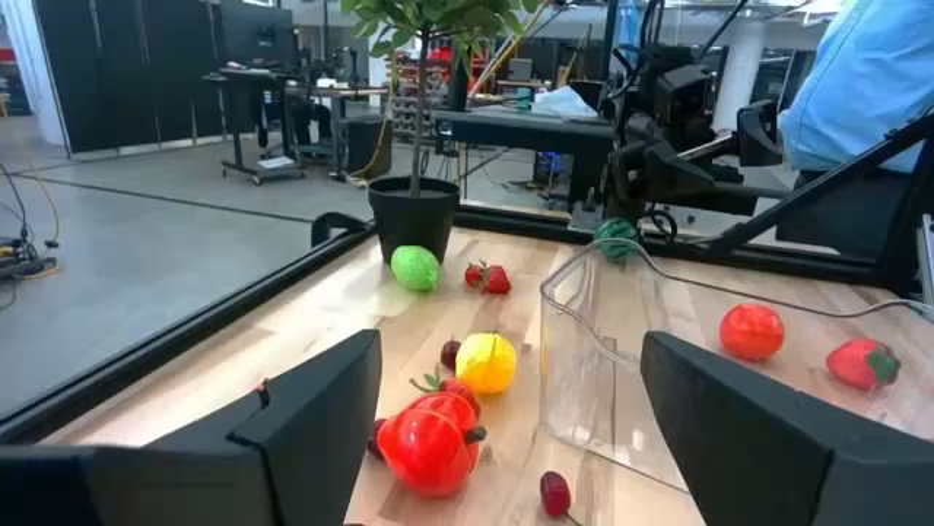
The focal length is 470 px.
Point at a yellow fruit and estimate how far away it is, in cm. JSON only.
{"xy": [488, 352], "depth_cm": 37.6}
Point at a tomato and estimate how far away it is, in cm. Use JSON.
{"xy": [750, 326], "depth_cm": 45.9}
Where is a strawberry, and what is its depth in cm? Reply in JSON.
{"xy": [864, 364], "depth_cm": 41.8}
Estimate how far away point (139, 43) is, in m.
4.251
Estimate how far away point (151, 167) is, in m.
4.130
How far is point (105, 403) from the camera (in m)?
0.350
